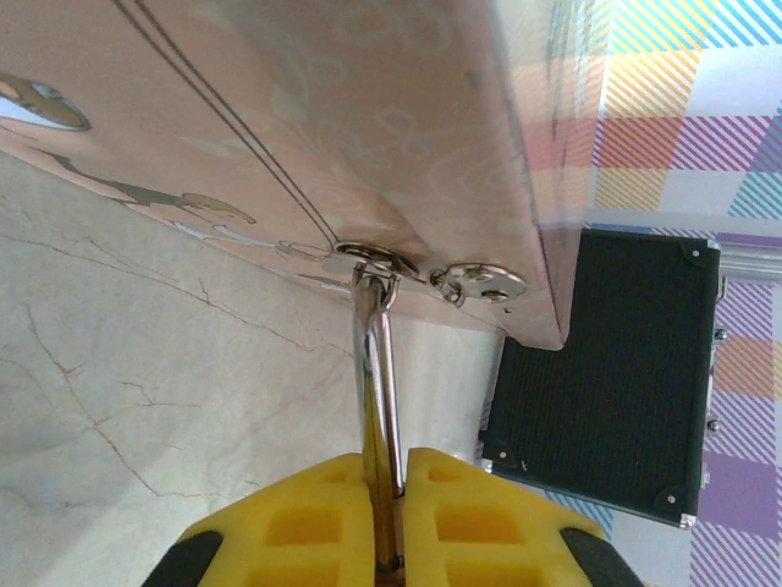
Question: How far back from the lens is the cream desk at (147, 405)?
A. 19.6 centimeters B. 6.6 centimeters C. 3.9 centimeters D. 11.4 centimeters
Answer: D

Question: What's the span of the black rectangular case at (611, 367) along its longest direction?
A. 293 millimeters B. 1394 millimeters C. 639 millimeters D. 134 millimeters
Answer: A

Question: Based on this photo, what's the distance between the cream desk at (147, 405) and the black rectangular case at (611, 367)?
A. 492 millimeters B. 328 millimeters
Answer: A

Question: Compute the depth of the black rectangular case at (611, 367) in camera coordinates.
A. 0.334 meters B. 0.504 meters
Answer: B

